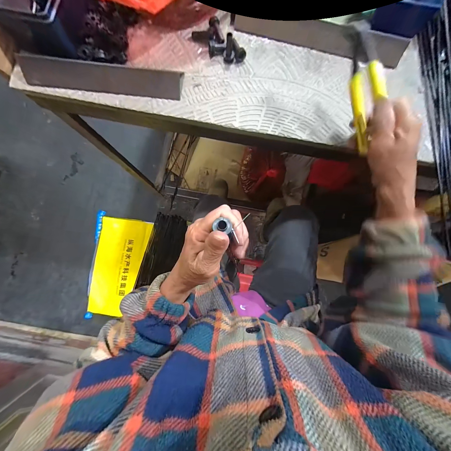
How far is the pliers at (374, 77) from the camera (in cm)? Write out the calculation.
Opposite edges: (350, 21), (366, 154)
Real size across the line of sight ≈ 17.3 cm
Size in pixels = √((366 - 350)² + (154 - 21)²) = 134 px
Focal length ≈ 200 px
Distance = focal length · real size / size in pixels = 200 · 17.3 / 134 = 25.8 cm
